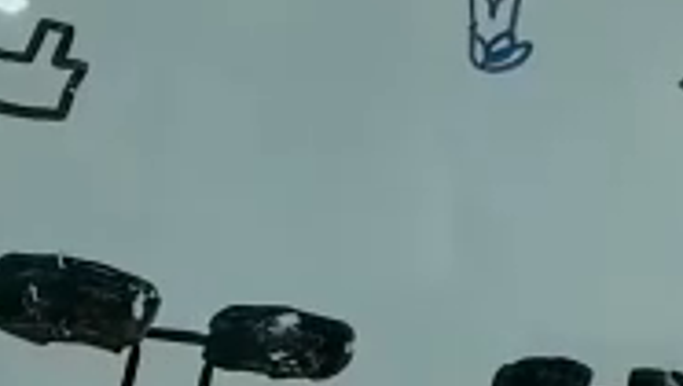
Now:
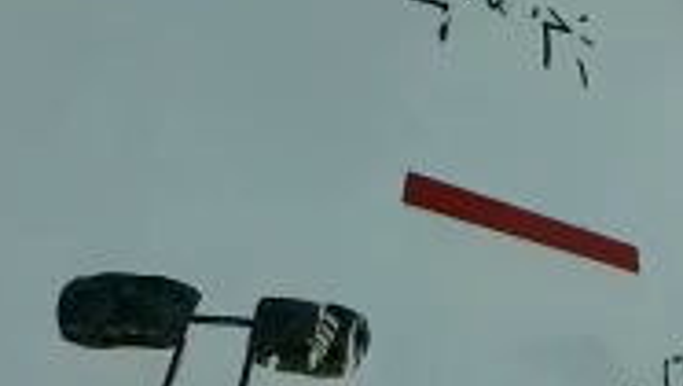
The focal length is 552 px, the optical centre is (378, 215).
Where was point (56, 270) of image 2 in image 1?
[487, 360]
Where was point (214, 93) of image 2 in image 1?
[578, 185]
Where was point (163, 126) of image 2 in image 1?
[547, 218]
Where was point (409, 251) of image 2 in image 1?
out of view
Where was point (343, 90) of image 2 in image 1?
[658, 178]
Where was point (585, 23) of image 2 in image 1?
out of view
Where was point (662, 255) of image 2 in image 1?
out of view
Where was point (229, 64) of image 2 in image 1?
[583, 156]
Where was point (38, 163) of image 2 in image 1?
[458, 256]
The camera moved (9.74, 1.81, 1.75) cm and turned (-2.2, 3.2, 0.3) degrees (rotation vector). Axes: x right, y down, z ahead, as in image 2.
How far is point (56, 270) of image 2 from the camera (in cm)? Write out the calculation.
Match in image 1: (487, 360)
Lens distortion: too large to triangulate
Depth ≈ 12.3 cm
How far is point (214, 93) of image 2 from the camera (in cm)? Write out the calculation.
Match in image 1: (578, 185)
Lens distortion: small
Corrected for the turn = (578, 185) rotated by (2.2, -3.2, -0.3) degrees = (544, 163)
Disparity in x = 544 - 214 = 330 px
Pixels from centre = 544 - 378 = 166 px
Depth = (focal length · move right - pixels from centre · move ahead) / disparity = (552 · 9.74 - 166 · 1.75) / 330 = (5376.48 - 290.5) / 330 = 5085.98 / 330 = 15.4 cm
